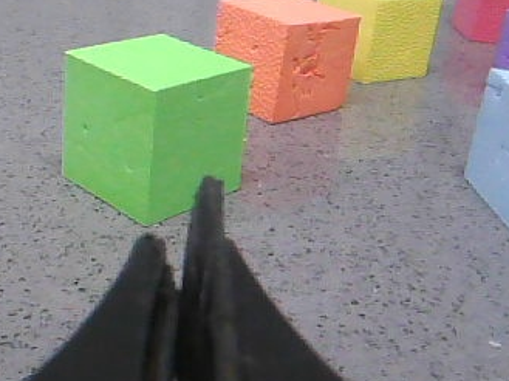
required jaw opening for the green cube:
3in
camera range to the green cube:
12in
